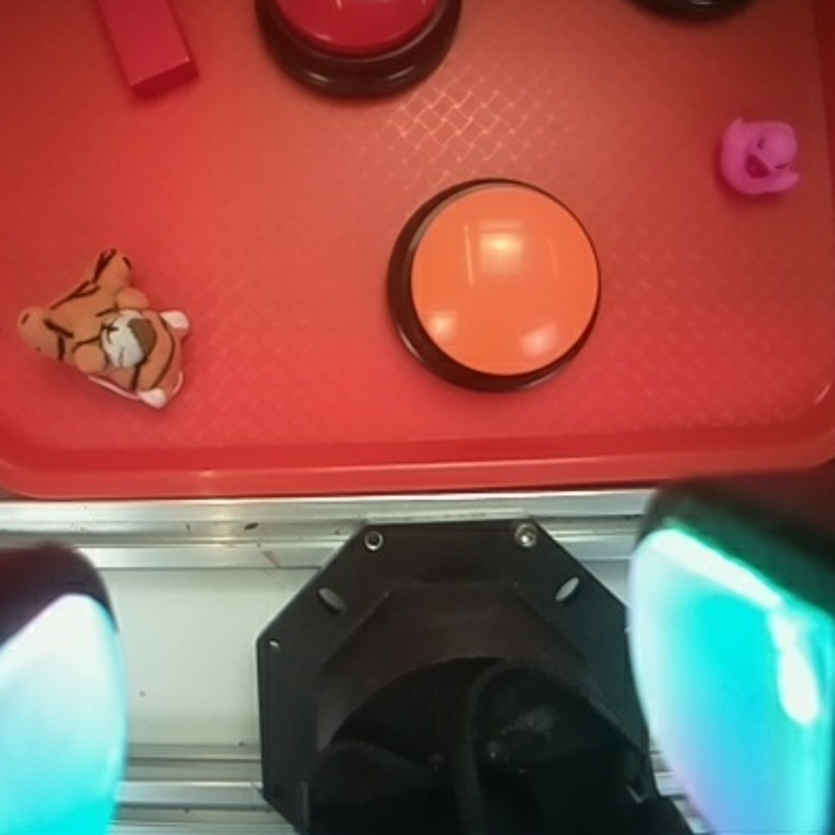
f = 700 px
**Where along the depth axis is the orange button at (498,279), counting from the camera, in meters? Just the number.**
0.250

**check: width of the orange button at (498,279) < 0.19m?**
Yes

